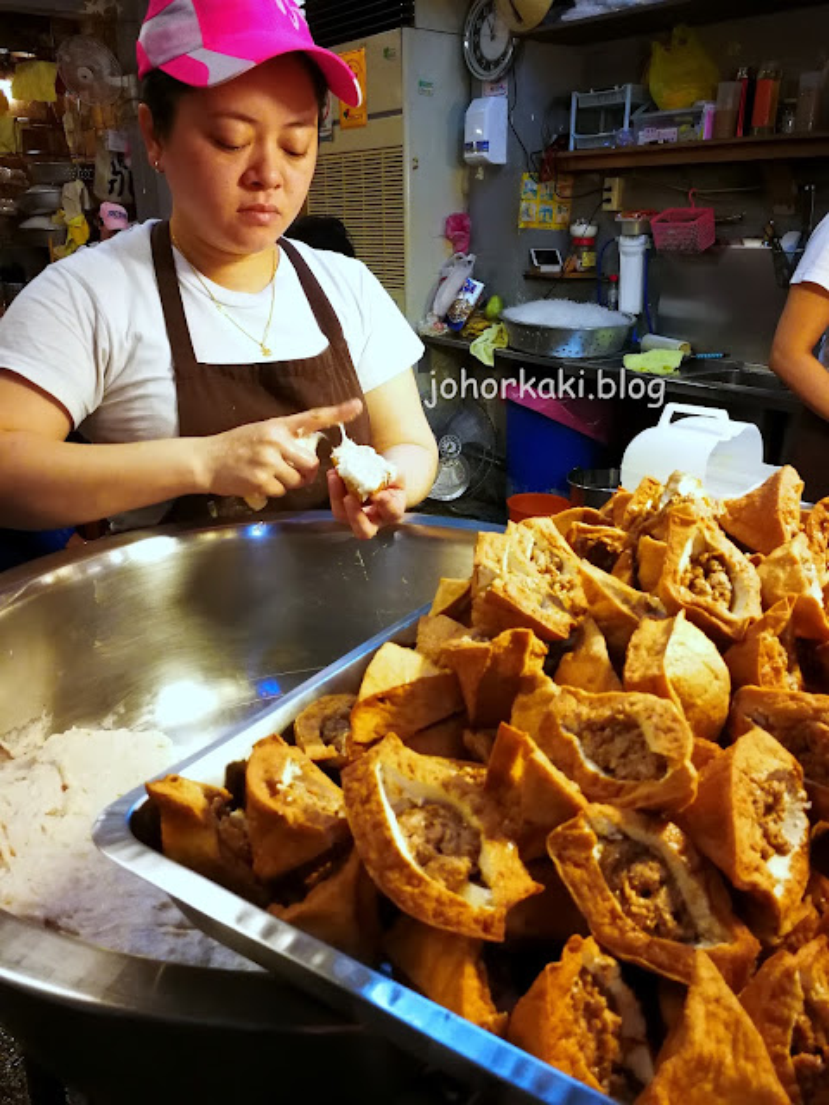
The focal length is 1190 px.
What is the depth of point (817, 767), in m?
0.43
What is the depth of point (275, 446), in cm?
61.3
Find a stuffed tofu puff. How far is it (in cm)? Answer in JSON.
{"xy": [434, 839], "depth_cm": 41.5}
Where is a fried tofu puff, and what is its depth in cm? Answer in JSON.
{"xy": [650, 895], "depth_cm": 40.5}
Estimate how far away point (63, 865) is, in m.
0.53
